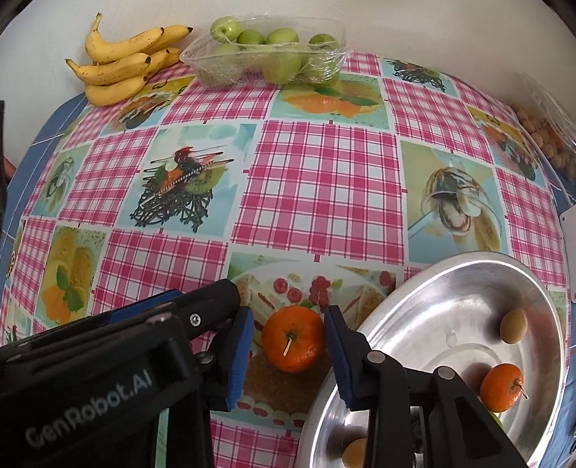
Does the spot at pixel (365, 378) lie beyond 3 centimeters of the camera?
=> yes
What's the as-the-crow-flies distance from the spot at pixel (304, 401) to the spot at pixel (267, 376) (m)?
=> 0.029 meters
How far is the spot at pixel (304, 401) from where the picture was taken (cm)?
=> 12.2 centimeters
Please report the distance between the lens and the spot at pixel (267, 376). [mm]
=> 130 millimeters
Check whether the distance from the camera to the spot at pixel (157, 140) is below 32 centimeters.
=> yes
